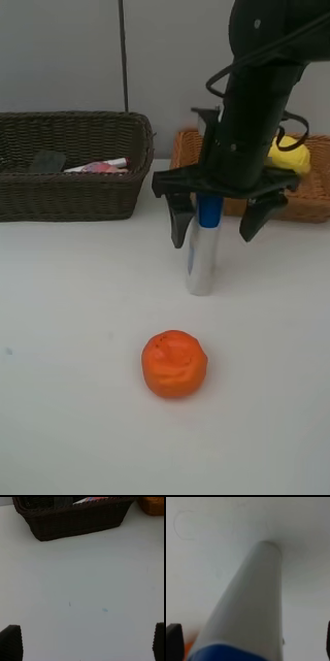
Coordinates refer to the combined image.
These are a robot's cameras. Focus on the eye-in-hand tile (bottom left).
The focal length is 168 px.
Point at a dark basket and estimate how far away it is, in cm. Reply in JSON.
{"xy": [73, 521], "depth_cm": 46.1}
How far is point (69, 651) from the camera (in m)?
0.319
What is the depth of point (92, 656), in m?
0.314
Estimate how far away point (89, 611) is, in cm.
37.0
